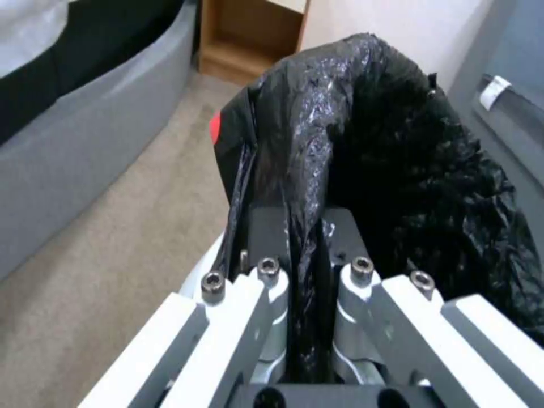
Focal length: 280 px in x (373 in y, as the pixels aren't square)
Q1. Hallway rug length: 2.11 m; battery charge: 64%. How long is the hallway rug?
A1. 2.11 m

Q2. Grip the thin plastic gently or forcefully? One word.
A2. Gently

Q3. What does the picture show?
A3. A robot gripper is holding the edge of an open black plastic bag above a beige carpeted floor, with grey furniture nearby.

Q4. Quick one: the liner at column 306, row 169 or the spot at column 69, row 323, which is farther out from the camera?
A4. the spot at column 69, row 323

